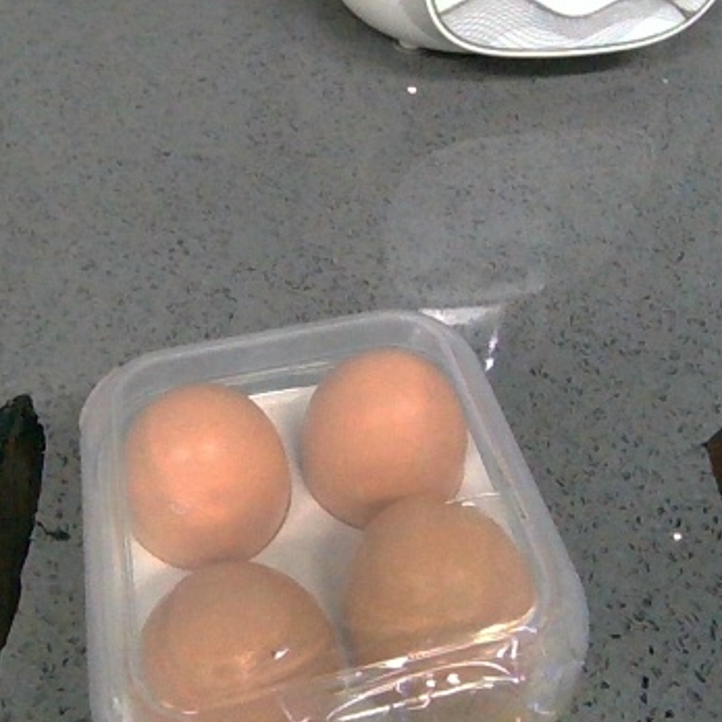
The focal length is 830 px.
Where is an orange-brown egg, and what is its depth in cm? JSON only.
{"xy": [240, 631], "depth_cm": 15.1}
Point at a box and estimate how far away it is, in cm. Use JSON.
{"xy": [525, 666], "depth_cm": 15.4}
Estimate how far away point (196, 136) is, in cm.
36.6
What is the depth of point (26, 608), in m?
0.212
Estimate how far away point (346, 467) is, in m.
0.190
